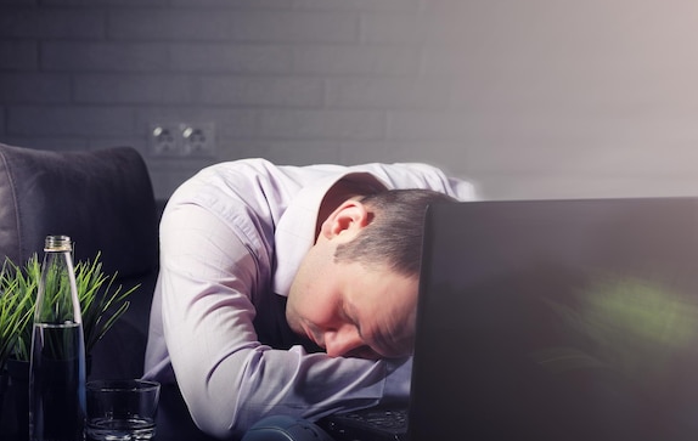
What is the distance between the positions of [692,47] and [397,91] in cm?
95

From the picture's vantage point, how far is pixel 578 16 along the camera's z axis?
9.50 ft

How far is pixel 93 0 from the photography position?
2.88 m

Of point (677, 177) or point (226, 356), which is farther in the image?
point (677, 177)

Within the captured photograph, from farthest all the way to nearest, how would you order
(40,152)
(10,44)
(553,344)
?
(10,44) > (40,152) > (553,344)

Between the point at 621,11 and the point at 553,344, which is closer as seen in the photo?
the point at 553,344

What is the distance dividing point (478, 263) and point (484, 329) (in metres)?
0.05

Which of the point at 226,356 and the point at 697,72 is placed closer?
the point at 226,356

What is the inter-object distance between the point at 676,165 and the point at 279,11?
137 cm

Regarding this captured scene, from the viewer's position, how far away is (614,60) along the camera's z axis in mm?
2902

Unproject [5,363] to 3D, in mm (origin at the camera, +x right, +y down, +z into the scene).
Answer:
(-373, 156, 982)

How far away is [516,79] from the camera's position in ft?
9.60

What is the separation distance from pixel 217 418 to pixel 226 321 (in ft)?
0.47

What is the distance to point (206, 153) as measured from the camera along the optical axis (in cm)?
291

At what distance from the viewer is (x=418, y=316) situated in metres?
0.71

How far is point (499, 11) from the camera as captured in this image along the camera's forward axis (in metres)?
2.91

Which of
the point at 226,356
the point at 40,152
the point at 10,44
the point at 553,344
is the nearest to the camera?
the point at 553,344

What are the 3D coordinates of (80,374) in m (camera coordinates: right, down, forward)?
(-0.27, 0.16, 0.92)

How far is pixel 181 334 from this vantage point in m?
1.14

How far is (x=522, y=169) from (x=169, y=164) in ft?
3.72

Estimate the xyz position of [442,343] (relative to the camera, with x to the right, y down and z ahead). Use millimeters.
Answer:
(72, 95, 703)

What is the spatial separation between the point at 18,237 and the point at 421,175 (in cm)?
85

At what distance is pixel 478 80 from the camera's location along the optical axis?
294 cm
